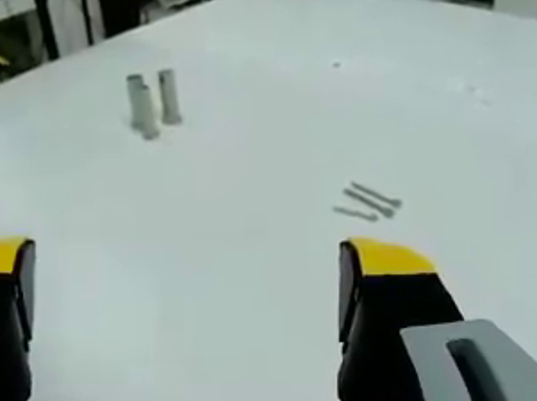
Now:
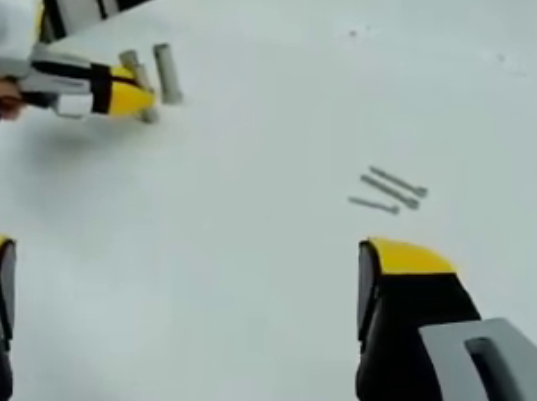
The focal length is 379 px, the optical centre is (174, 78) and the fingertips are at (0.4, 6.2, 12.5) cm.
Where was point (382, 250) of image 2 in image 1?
[363, 251]
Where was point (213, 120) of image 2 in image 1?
[206, 140]
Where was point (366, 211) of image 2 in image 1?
[347, 219]
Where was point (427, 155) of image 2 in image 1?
[403, 174]
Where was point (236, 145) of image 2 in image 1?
[231, 162]
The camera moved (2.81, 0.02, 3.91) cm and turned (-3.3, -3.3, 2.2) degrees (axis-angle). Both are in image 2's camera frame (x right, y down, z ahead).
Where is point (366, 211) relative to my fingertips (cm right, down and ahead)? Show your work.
In image 1: (347, 219)
Lens distortion: too large to triangulate
Depth ≈ 22.9 cm
Right of the camera ≈ 13.4 cm
Down from the camera ≈ 9.3 cm
From the fingertips = (right, down, depth) − fingertips = (13.4, 9.3, 22.9) − (0.4, 6.2, 12.5) = (13.0, 3.1, 10.4) cm
Would closing now pinch that exact spot? no
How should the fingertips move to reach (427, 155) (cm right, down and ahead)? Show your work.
In image 1: (403, 174)
Lens distortion: too large to triangulate
Depth ≈ 25.7 cm
Right of the camera ≈ 20.8 cm
Down from the camera ≈ 6.4 cm
From the fingertips = (right, down, depth) − fingertips = (20.8, 6.4, 25.7) − (0.4, 6.2, 12.5) = (20.4, 0.2, 13.2) cm
Would closing now pinch that exact spot? no
